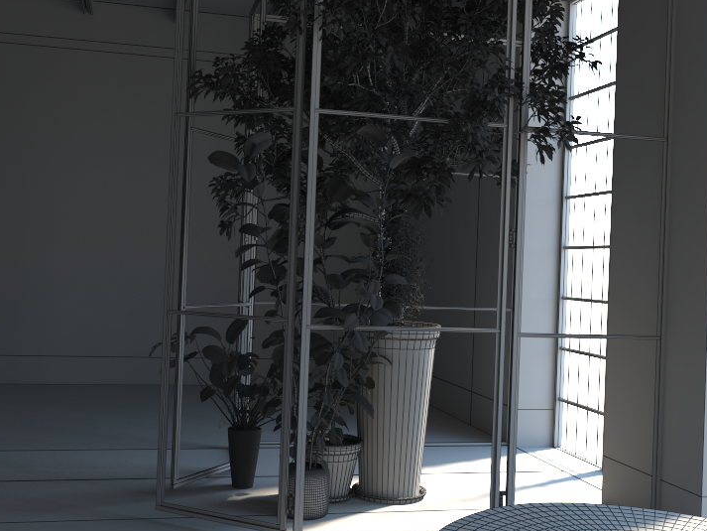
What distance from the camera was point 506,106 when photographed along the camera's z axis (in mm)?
4801

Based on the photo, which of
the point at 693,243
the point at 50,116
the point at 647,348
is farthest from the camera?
the point at 50,116

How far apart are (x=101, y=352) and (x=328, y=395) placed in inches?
224

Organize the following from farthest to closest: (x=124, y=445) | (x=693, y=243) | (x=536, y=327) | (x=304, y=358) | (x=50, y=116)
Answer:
(x=50, y=116) > (x=536, y=327) > (x=124, y=445) > (x=693, y=243) > (x=304, y=358)

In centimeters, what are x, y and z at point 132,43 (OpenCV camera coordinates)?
(-253, -254, 996)

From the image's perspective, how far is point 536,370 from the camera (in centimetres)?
740

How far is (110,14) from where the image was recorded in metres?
9.90

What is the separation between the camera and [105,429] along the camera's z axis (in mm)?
7386

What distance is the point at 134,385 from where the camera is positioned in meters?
9.93

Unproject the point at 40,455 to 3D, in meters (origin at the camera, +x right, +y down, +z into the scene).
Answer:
(-2.27, 1.37, 6.34)

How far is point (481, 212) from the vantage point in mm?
8251

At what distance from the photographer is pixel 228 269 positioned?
33.7 ft

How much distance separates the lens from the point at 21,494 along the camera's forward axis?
529 cm

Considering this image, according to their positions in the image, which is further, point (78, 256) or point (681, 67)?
point (78, 256)

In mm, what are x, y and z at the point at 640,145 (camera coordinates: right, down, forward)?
(1738, -728, 5354)

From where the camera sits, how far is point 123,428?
7458 millimetres

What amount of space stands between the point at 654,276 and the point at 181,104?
21.3ft

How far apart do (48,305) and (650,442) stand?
22.8 ft

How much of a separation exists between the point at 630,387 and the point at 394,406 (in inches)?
56.5

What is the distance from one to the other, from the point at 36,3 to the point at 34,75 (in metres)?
0.81

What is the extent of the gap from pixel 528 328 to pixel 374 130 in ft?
11.2

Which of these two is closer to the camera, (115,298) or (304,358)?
(304,358)

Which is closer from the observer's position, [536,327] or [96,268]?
[536,327]
